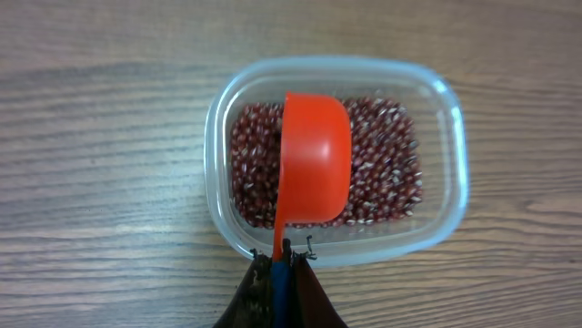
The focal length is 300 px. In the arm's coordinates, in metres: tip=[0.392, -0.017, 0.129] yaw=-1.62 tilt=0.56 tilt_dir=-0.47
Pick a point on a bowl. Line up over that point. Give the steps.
Bowl: pixel (338, 76)
Spot straight below the gripper: (251, 227)
Offset right in the picture ≈ 0.047 m
Offset up in the picture ≈ 0.093 m
Picture right, in the arm's axes = (cos(yaw), sin(yaw)) = (cos(-1.62), sin(-1.62)) = (-0.049, -0.999)
Picture up, in the arm's axes = (-sin(yaw), cos(yaw)) = (0.999, -0.049)
Move = offset right × picture right + offset up × picture up = 0.047 × (-0.049, -0.999) + 0.093 × (0.999, -0.049) = (0.091, -0.052) m
New position = tip + move = (0.392, -0.017) + (0.091, -0.052) = (0.483, -0.069) m
Length of the move = √(0.091² + (-0.052)²) = 0.105 m
Lined up to begin with (within 0.02 m)? 0.105 ≥ 0.02, so no
